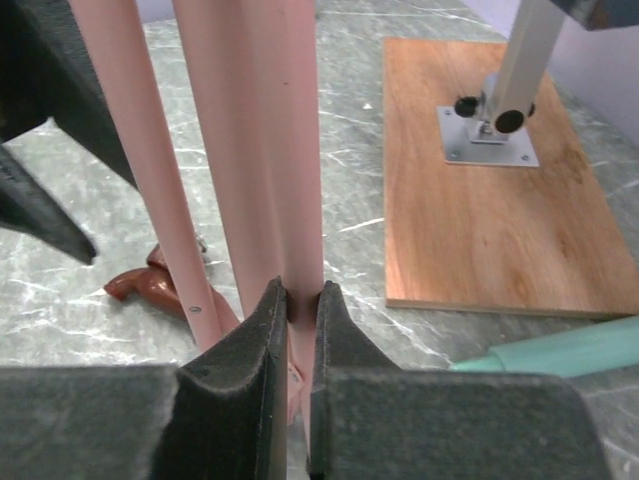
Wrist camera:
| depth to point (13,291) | 381 millimetres |
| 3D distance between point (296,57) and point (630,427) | 358 millimetres |
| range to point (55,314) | 367 millimetres |
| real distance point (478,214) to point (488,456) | 415 millimetres |
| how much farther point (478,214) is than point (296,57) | 326 millimetres |
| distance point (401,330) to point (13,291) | 339 millimetres |
